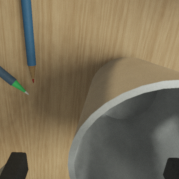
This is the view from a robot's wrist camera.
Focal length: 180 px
does the camera sit more than 8.9cm from the cup at (141, 139)
Answer yes or no.
Yes.
does the camera sit more than 5.6cm from the pen at (27, 11)
Answer yes or no.
Yes.
does the camera sit more than 20cm from the spot at pixel (170, 118)
Answer yes or no.
No.
does the camera sit more than 20cm from the spot at pixel (149, 13)
Answer yes or no.
No.
does the camera sit more than 8cm from the spot at pixel (132, 123)
Answer yes or no.
Yes.
does the camera sit more than 7cm from the spot at pixel (146, 55)
Answer yes or no.
Yes.
Say the depth of the spot at pixel (59, 153). In cm, please. Leave out the unit.
19.0
Need depth of the spot at pixel (53, 173) from the camera. In cm, please. Leave out the unit.
20.2
